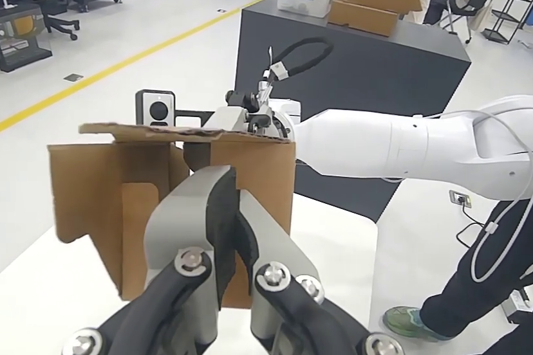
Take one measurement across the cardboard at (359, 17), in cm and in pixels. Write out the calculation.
True size ≈ 21.2 cm
Edges: (330, 10), (395, 26)
Size in pixels = √((395 − 330)² + (26 − 10)²) = 67 px
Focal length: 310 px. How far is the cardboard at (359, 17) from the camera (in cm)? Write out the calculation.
Depth = focal length × true size ÷ size in pixels = 310 × 21.2 ÷ 67 = 98.1 cm
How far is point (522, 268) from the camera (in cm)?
70.7
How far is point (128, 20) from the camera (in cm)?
370.3
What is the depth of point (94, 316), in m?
0.473
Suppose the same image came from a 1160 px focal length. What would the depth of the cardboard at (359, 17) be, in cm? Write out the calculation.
Depth = focal length × true size ÷ size in pixels = 1160 × 21.2 ÷ 67 = 367.0 cm
